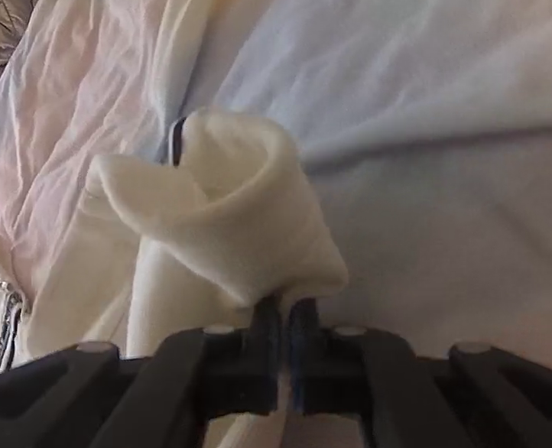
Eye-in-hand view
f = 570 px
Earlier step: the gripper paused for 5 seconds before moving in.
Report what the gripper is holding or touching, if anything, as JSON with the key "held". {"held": "cream-coloured fabric"}
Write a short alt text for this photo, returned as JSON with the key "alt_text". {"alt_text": "A dark gripper pinching a folded piece of cream fabric above pale, rumpled cloth."}
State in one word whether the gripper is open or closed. Closed
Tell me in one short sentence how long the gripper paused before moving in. The gripper paused for 5 seconds.
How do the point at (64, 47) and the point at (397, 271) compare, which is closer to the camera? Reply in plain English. Out of the point at (64, 47) and the point at (397, 271), closest to the camera is the point at (397, 271).
